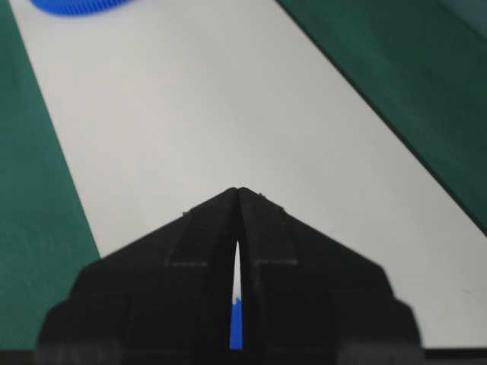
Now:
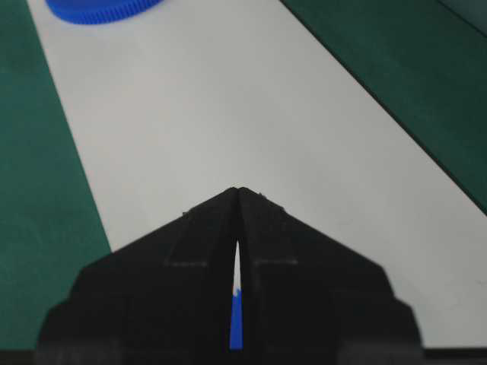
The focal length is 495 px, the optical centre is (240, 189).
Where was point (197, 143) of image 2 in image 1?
[185, 145]
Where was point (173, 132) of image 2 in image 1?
[160, 134]
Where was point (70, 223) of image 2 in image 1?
[58, 228]
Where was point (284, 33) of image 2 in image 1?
[272, 29]
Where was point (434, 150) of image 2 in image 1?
[424, 154]
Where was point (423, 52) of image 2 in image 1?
[412, 50]
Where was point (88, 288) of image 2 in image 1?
on the gripper
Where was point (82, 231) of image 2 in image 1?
[71, 237]
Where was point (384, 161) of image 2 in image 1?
[374, 165]
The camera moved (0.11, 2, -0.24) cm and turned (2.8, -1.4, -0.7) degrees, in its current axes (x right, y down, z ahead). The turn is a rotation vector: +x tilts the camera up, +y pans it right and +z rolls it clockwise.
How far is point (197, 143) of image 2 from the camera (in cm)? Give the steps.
In image 1: (185, 145)
Lens distortion: small
Without the rotation = (185, 145) rotated by (-2.8, 1.4, 0.7) degrees = (198, 169)
Shift in y = 169 - 143 = 26 px
Pixels from centre = 169 - 189 = -20 px
Depth = (focal length * move down - pixels from centre * move ahead) / shift = (495 * 2 - (-20) * (-0.24)) / 26 = (990 - 4.8) / 26 = 985.2 / 26 = 37.9 cm
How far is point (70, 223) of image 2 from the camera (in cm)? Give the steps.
In image 1: (58, 228)
Lens distortion: small
Without the rotation = (58, 228) rotated by (-2.8, 1.4, 0.7) degrees = (70, 250)
Shift in y = 250 - 223 = 27 px
Pixels from centre = 250 - 189 = 61 px
Depth = (focal length * move down - pixels from centre * move ahead) / shift = (495 * 2 - 61 * (-0.24)) / 27 = (990 - (-14.64)) / 27 = 1004.64 / 27 = 37.2 cm
